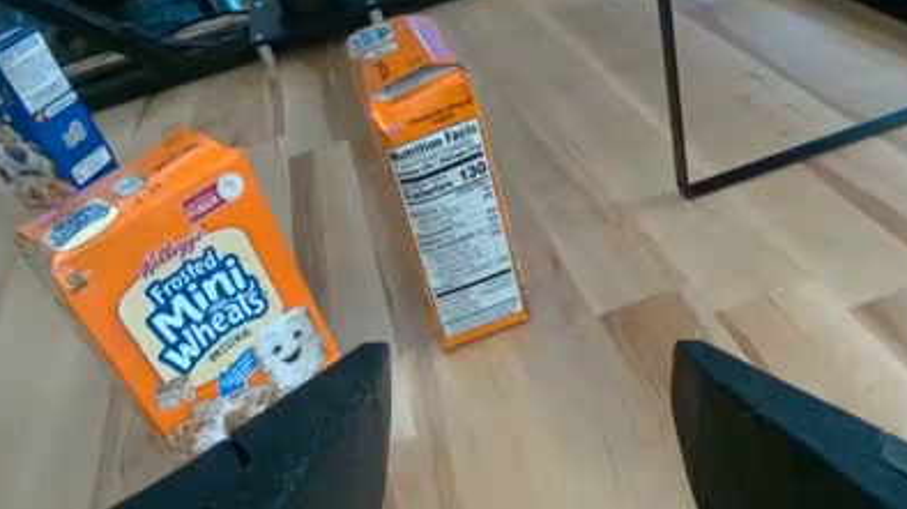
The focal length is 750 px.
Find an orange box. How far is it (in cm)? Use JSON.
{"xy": [413, 77], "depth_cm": 26.5}
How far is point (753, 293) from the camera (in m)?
0.320
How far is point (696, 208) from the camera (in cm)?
37.6
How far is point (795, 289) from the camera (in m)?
0.316
